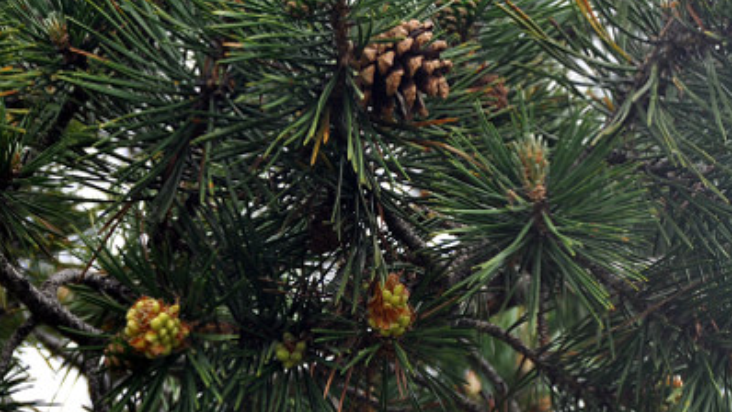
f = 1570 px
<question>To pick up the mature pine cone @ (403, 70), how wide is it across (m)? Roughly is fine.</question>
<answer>0.04 m</answer>
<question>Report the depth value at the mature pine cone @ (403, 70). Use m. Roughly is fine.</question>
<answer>0.64 m</answer>
